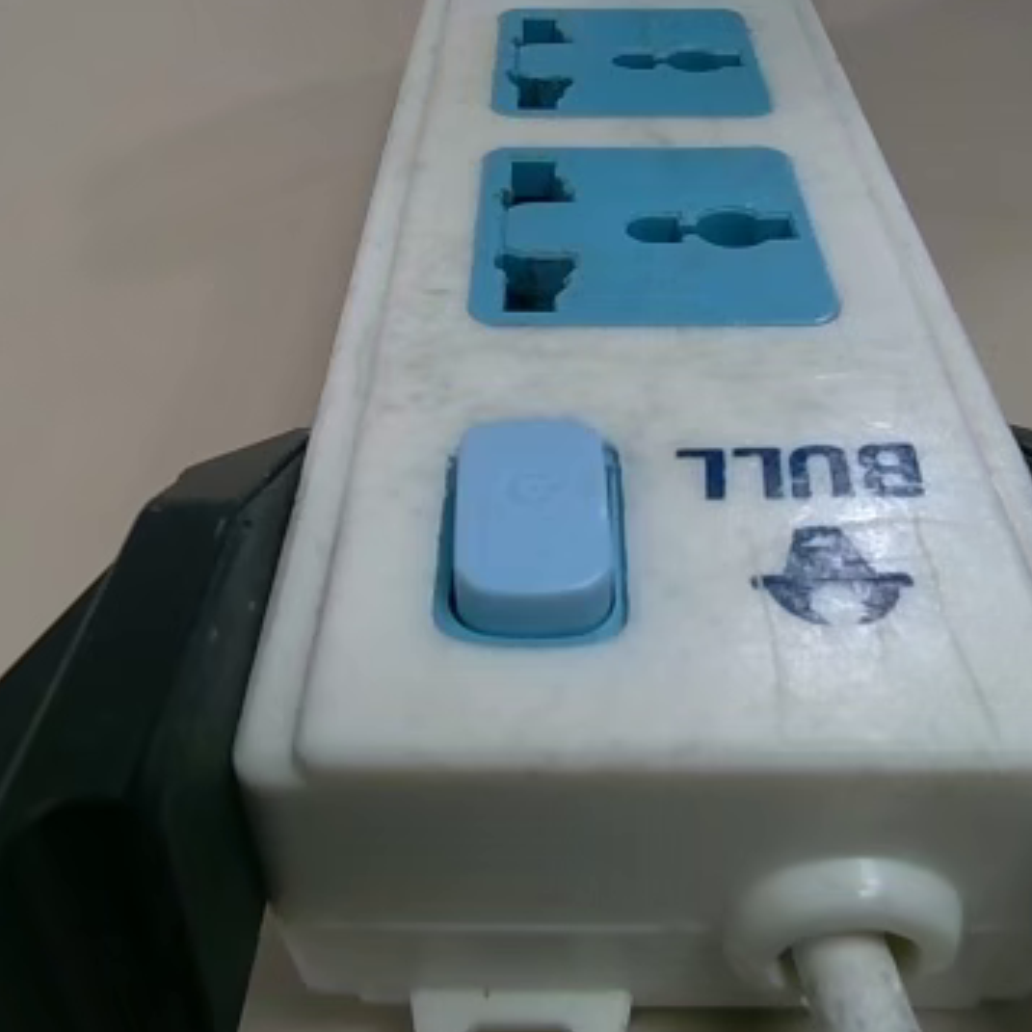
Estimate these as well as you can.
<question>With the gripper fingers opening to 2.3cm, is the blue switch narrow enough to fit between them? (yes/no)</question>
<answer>Yes.</answer>
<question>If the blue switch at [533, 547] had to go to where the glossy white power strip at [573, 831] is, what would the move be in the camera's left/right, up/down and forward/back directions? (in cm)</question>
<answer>Right 0.2cm; down 1.6cm; back 0.4cm.</answer>
